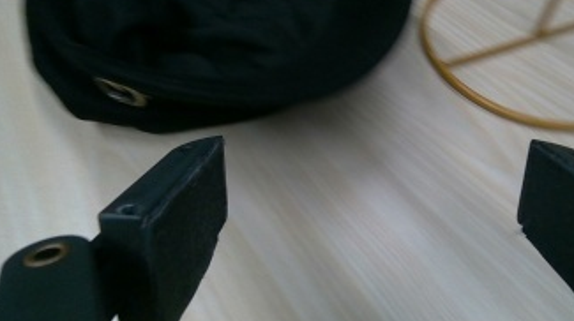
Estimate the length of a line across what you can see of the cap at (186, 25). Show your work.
Physical span ≈ 20.2 cm
Opposite edges: (27, 25), (403, 25)
Span in the image = 403 - 27 = 376 px
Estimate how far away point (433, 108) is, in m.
0.23
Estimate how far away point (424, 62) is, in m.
0.26
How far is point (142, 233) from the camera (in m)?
0.06
